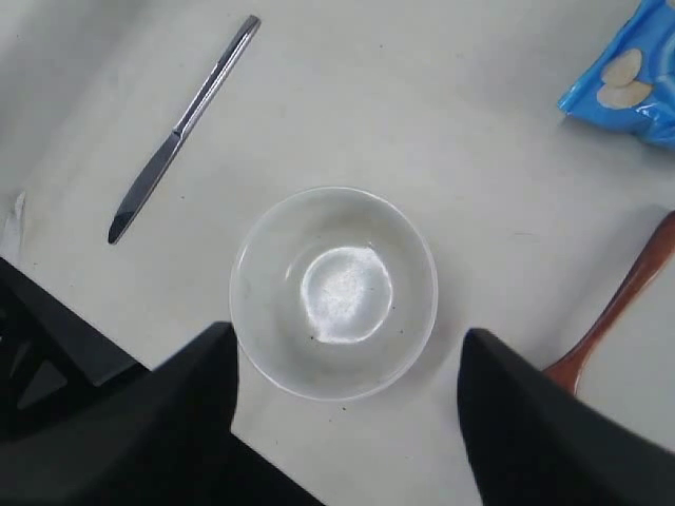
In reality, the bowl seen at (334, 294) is 12 centimeters wide.
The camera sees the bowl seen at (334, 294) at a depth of 35 centimeters.
